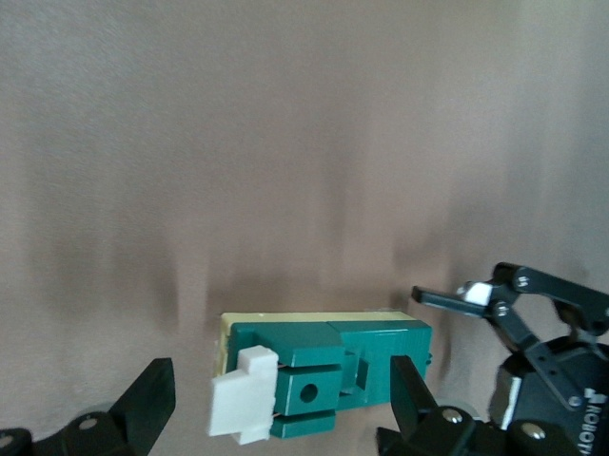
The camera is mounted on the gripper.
Need to know the nearer one: pixel (359,162) or pixel (146,111). Reply in plain English.

pixel (146,111)

What's the z-distance of pixel (492,374) from the camera? Reply in plain English.

The camera is 0.291m from pixel (492,374).

For this image, determine the depth of pixel (363,174). Reply in plain English.

Looks like 0.216m.

Depth of pixel (501,326) from the viewer? Reply in plain English.

0.180m from the camera.

Say how far pixel (363,174) is from pixel (367,314). Reply in plain English.

Straight line: 0.083m.

how far away is pixel (367,314) from the camera in this shot
Reply in plain English.

0.216m, roughly.

How far off is pixel (523,350) from whoever took this picture? Reply in plain English.

Its depth is about 0.174m.

